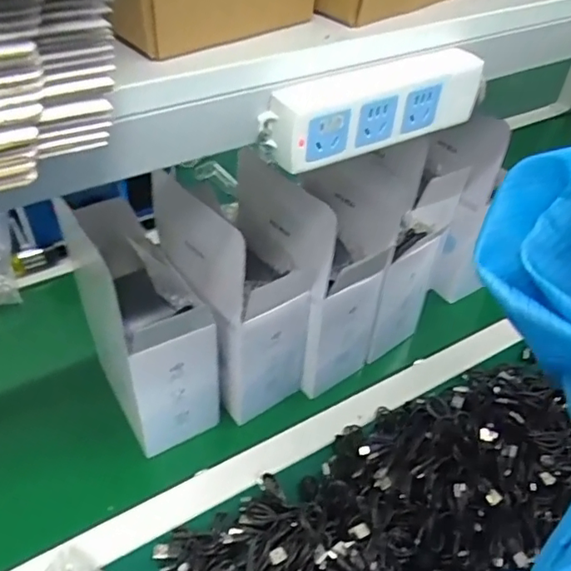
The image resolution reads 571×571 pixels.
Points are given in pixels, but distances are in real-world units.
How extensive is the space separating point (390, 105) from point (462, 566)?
17.42 inches

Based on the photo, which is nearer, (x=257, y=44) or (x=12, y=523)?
(x=257, y=44)

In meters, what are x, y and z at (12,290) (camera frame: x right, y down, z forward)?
(-0.397, 0.008, 0.817)

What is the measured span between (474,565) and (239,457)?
0.931 ft

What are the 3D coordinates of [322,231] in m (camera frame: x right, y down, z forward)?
(0.037, -0.053, 0.559)

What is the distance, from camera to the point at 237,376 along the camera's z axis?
0.657 metres

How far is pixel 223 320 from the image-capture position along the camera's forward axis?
0.590 metres

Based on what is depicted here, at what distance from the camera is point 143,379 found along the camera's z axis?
563mm

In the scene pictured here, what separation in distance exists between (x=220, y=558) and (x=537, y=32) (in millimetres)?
579

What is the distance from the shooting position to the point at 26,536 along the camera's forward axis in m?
0.622

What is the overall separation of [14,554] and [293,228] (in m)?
0.465

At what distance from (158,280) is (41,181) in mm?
266

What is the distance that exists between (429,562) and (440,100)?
1.381ft

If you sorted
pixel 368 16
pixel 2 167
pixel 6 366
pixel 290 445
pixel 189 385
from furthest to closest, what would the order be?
pixel 6 366 → pixel 290 445 → pixel 189 385 → pixel 368 16 → pixel 2 167

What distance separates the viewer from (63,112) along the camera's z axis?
0.838 feet

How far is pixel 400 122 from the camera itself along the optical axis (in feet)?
1.379

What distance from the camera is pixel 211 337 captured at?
1.923 feet

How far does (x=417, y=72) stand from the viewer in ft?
1.484

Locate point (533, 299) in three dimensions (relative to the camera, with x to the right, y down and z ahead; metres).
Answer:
(0.133, 0.007, 0.300)

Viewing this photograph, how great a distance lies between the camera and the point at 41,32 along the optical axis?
9.40 inches

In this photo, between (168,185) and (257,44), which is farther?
(168,185)

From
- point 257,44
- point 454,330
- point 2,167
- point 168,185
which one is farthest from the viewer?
point 454,330

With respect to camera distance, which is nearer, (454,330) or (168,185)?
(168,185)
